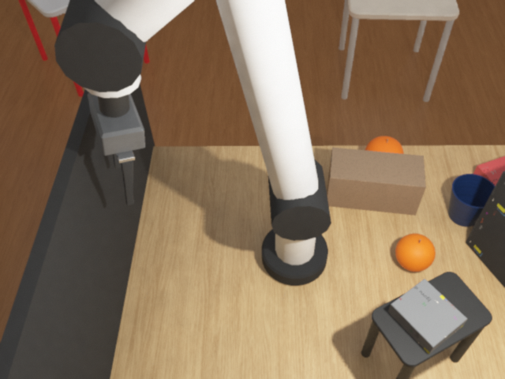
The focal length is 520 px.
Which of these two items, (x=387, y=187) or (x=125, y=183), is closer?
(x=125, y=183)

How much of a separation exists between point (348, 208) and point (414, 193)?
141mm

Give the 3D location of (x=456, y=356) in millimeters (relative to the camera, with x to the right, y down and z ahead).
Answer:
(341, 279, 875)

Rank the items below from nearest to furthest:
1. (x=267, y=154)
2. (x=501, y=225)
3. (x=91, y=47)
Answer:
(x=91, y=47), (x=267, y=154), (x=501, y=225)

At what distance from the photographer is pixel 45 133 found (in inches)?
93.20

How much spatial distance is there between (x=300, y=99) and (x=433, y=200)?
21.51 inches

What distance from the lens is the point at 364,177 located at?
3.398ft

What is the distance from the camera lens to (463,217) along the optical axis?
3.414 ft

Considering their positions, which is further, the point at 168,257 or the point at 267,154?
the point at 168,257

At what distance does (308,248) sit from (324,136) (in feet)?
4.67

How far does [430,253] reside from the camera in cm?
96.3

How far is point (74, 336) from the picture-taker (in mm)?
725

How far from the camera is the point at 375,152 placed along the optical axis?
1.08m

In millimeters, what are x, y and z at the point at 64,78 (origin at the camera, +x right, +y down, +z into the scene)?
(-940, -554, 2612)

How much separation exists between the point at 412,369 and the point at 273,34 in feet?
1.67

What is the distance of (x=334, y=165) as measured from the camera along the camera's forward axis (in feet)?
3.47

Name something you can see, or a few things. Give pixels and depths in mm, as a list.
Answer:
- box (427, 316): 752 mm

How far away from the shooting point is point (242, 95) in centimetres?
250.3
